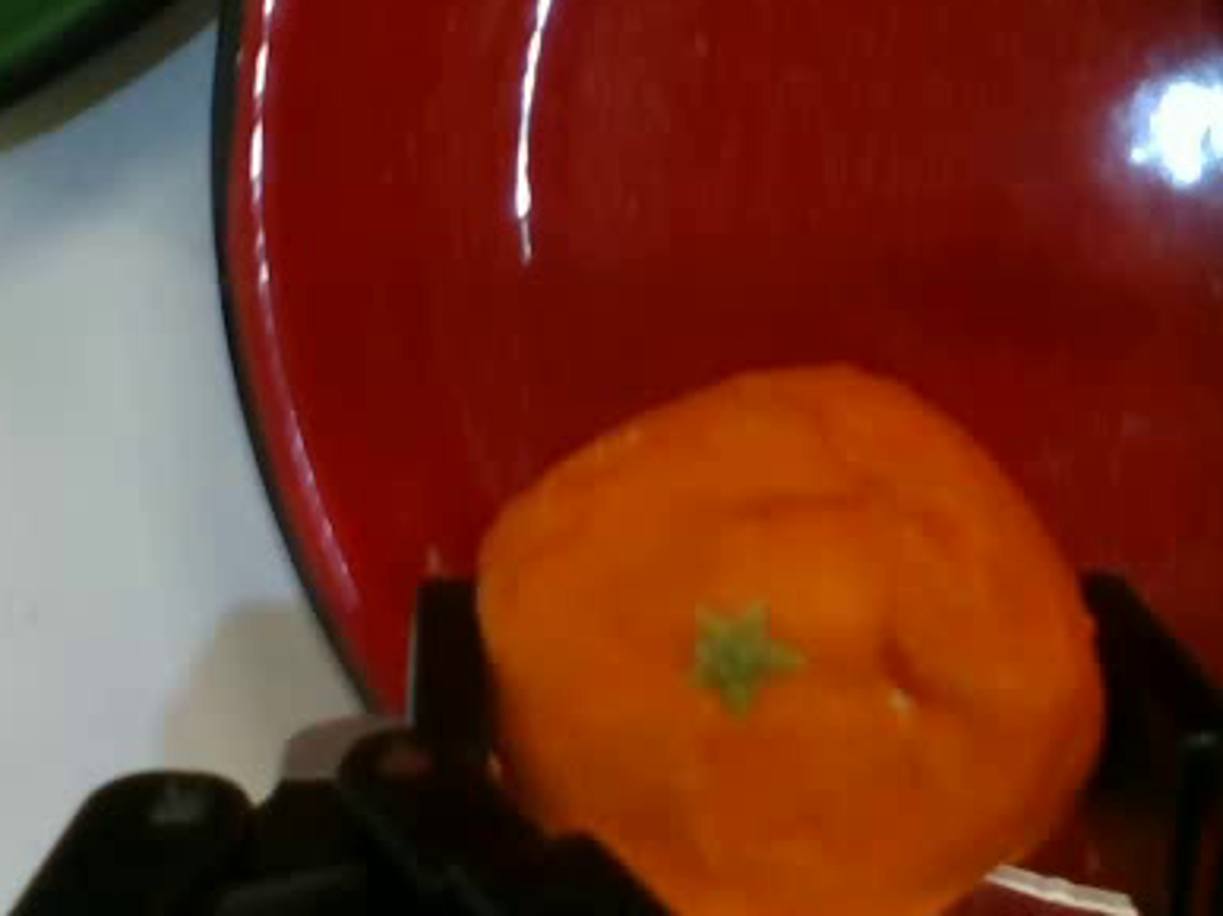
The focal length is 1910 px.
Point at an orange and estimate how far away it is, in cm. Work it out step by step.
Position in the image: (785, 626)
Endpoints: (624, 428), (942, 904)
Size in the image = √((942 − 624)² + (904 − 428)²) = 572 px
Physical size ≈ 5.0 cm
Distance = focal length × physical size ÷ size in the image = 1910 × 5.0 ÷ 572 = 16.7 cm
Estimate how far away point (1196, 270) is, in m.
0.242
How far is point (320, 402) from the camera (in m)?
0.239
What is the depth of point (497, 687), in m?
0.163
